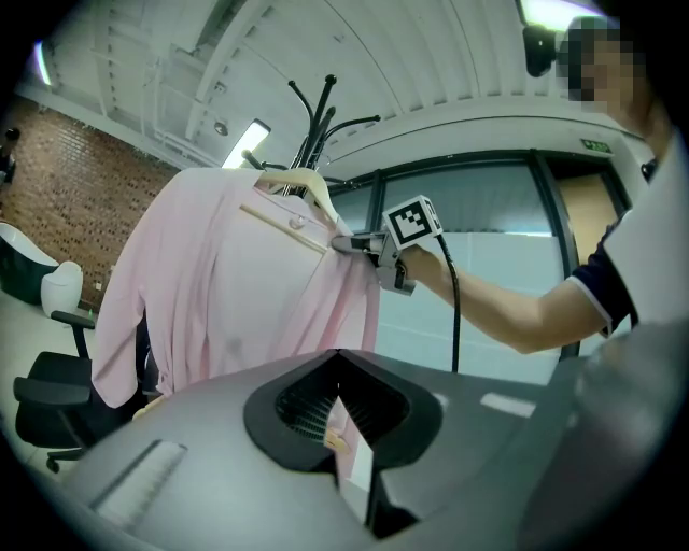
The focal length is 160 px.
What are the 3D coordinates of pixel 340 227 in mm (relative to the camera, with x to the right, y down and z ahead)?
(2, -88, 310)

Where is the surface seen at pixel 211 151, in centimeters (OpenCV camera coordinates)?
(-204.9, -195.5, 182.4)

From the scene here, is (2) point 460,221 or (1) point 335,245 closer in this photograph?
(1) point 335,245

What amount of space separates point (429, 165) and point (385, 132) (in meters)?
0.538

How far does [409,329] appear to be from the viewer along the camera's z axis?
1114 mm

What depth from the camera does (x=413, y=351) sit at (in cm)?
104.8

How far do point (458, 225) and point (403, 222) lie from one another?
1.321 m

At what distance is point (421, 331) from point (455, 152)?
165.3 cm

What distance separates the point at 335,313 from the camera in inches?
11.15

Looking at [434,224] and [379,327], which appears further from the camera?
[379,327]

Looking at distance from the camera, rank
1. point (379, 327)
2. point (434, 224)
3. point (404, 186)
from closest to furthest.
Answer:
point (434, 224)
point (379, 327)
point (404, 186)

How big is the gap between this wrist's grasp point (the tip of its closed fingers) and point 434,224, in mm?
198

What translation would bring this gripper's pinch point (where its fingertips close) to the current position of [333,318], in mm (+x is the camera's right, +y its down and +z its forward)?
(-19, 27, 170)

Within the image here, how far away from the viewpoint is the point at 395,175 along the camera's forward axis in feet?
5.355

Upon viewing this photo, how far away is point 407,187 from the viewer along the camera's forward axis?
1539mm

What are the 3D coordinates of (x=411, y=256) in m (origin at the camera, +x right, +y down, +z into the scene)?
(0.116, -0.026, 0.247)

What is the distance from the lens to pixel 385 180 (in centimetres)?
171.5

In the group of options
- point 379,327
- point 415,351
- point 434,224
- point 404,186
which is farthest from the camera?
point 404,186

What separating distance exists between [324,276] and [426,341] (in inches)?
42.83

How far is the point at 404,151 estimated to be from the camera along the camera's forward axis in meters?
1.340

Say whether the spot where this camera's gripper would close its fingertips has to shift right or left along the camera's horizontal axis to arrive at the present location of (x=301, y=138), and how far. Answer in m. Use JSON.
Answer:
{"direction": "left", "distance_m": 0.469}

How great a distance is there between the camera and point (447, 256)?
228 mm

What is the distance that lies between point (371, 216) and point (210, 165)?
2.555m

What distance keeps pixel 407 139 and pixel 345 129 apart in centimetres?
70.9

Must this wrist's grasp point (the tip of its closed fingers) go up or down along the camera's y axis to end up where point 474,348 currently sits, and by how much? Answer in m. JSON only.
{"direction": "down", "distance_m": 0.432}

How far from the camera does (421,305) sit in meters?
1.115

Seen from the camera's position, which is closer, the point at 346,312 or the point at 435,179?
the point at 346,312
